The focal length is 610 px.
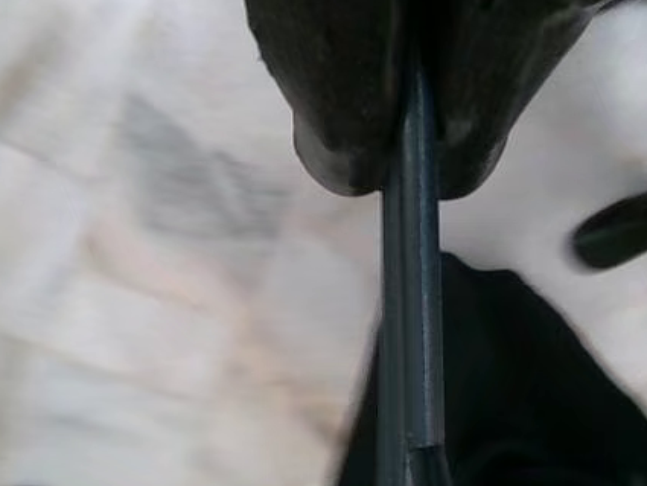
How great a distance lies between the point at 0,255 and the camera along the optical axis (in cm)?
88.6

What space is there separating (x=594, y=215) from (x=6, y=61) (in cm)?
76.8

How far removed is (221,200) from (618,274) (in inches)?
19.82

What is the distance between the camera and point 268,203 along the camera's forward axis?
2.594 ft

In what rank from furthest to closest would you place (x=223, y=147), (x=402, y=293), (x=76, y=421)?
(x=76, y=421), (x=223, y=147), (x=402, y=293)

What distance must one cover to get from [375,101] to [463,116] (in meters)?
0.011

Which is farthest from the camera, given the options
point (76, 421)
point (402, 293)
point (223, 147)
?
point (76, 421)

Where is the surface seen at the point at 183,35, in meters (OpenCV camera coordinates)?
(-0.169, -0.251, 0.745)

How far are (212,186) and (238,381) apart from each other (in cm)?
28.5

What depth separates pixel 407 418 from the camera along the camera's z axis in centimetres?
7.9

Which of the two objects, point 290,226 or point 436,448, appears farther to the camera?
point 290,226

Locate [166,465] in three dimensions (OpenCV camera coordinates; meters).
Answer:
(-0.236, 0.337, 0.930)

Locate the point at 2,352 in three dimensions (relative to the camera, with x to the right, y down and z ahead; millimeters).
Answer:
(-476, 163, 919)

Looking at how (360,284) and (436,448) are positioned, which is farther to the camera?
(360,284)

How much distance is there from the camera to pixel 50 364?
2.999 feet

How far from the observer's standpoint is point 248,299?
842mm

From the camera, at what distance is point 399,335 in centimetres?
7.8

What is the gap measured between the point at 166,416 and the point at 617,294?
2.123ft

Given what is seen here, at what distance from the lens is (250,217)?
2.630ft

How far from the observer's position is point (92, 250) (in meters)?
0.862

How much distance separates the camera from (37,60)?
796 millimetres
